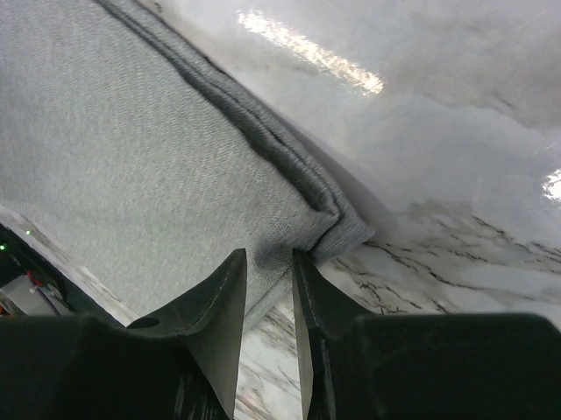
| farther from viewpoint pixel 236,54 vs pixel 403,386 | Pixel 236,54 |
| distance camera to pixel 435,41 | 8.6 centimetres |
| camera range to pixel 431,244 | 12.0 centimetres |
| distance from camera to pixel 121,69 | 15.3 centimetres |
